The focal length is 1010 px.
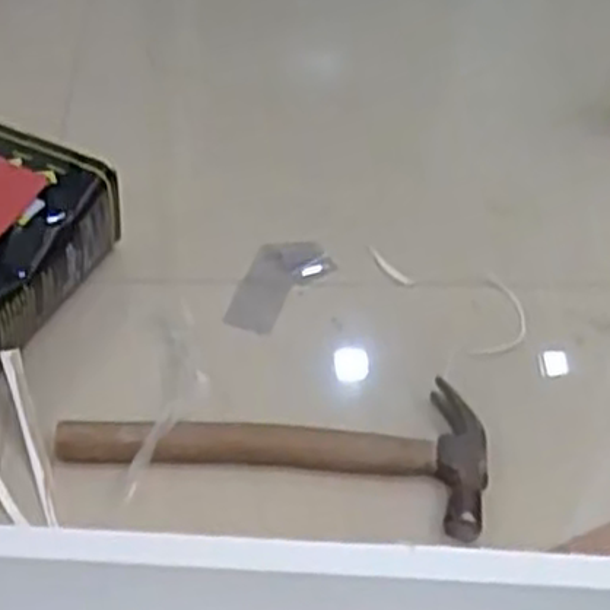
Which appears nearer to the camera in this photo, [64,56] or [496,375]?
[496,375]

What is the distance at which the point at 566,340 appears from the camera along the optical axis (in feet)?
2.591

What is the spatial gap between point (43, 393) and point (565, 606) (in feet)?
1.318

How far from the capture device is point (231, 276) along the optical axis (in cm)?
82.0

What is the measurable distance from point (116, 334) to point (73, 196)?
0.365 ft

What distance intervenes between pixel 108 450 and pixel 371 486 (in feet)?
0.588

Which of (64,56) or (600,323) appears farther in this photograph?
(64,56)

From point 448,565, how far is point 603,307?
1.270 ft

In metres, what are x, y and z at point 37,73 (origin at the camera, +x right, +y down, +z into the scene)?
(-0.281, -0.243, 1.041)

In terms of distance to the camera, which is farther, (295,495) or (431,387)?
(431,387)

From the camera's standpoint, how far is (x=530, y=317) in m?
0.798

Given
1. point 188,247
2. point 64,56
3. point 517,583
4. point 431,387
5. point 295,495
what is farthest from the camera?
point 64,56

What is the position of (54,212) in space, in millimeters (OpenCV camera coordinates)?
(-186, -69, 736)

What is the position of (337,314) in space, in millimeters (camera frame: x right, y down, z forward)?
(25, 8, 783)

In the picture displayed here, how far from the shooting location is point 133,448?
0.671 meters

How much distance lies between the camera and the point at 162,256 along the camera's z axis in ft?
2.716

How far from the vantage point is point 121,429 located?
0.674 metres

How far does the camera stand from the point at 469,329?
788 mm

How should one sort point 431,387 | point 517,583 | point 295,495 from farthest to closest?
point 431,387 > point 295,495 > point 517,583

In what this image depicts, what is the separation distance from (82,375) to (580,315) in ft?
1.270

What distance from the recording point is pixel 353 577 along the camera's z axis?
0.490 meters

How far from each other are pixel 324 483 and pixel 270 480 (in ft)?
0.120

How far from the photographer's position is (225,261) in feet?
2.711
